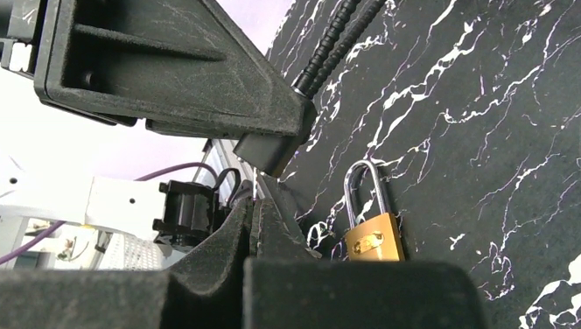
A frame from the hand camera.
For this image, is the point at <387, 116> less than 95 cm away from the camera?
Yes
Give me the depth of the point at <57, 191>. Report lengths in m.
0.407 m
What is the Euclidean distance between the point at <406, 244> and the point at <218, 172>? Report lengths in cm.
46.2 cm
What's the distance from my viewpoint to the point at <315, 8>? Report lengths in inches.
22.9 in
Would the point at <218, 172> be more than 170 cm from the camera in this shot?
No
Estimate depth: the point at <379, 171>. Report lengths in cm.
38.2 cm
